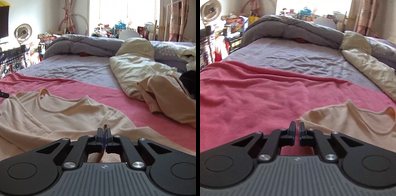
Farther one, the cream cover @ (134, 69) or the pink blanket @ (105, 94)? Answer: the cream cover
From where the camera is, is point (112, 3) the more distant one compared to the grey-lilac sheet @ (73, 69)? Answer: yep
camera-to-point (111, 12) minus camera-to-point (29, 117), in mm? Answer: ~2113 mm
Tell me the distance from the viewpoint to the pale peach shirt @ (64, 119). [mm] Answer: ~272 mm
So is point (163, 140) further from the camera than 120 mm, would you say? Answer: yep
